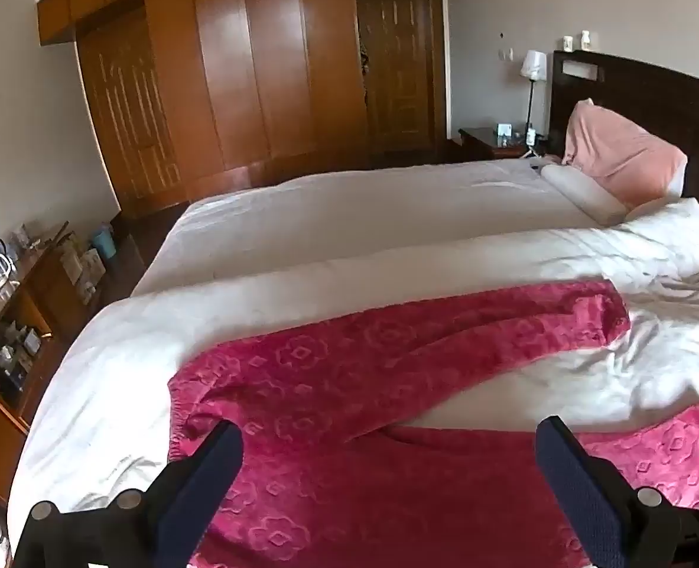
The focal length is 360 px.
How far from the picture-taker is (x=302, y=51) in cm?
245.4

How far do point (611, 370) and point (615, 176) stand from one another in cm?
109.6

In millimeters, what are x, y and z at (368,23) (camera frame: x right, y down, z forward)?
(102, -2601, 2952)

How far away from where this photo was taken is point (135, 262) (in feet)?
8.92

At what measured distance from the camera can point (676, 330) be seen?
1.644 feet

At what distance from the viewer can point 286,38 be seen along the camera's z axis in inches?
93.48

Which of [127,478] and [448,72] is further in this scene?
[448,72]

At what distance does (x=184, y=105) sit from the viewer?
8.399ft

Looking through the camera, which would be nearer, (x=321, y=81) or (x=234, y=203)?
(x=234, y=203)

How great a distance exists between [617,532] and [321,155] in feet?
10.34

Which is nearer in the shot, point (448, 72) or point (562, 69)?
point (562, 69)

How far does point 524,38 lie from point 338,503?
2.64 m

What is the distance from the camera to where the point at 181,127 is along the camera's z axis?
267.4cm

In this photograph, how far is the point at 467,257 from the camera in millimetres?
822

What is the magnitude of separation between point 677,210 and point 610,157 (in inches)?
22.79

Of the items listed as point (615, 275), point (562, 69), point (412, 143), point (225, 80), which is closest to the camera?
point (615, 275)

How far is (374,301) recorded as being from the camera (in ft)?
2.45

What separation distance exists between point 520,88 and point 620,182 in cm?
124.9

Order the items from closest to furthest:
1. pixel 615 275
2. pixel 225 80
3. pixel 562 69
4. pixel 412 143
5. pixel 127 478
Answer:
pixel 127 478, pixel 615 275, pixel 562 69, pixel 225 80, pixel 412 143

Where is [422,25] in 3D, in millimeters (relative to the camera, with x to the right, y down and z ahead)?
(637, -2648, 2957)

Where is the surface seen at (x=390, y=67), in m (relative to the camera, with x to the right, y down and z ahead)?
(0.349, -2.218, 3.222)

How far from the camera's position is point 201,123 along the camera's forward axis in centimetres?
268.4

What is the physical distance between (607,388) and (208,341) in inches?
30.99
